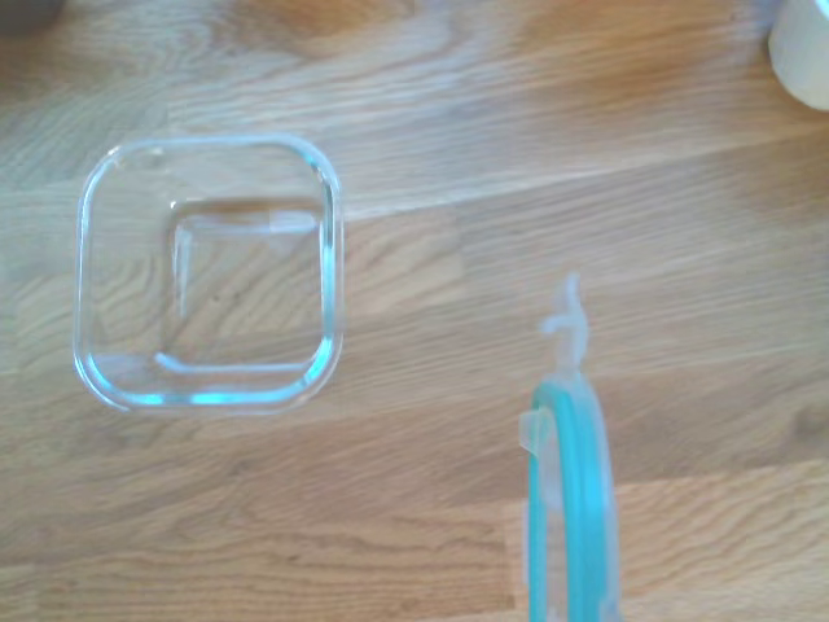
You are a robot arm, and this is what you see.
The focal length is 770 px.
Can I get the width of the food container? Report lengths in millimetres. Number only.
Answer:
151
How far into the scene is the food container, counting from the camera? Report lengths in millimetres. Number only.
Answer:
422
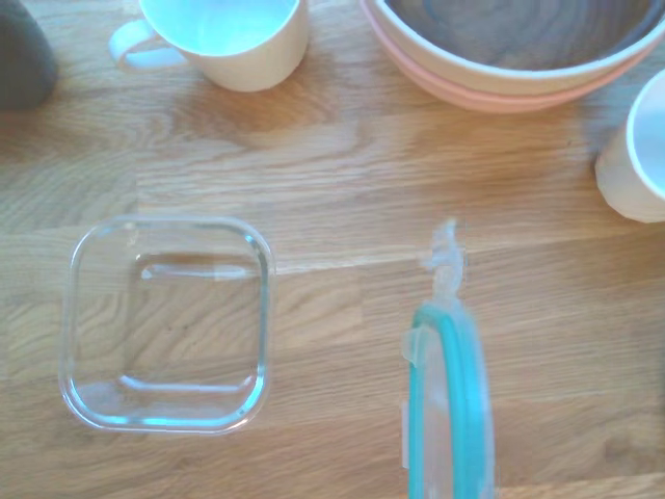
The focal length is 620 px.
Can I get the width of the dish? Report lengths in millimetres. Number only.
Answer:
144
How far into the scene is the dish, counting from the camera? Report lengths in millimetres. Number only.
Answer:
434
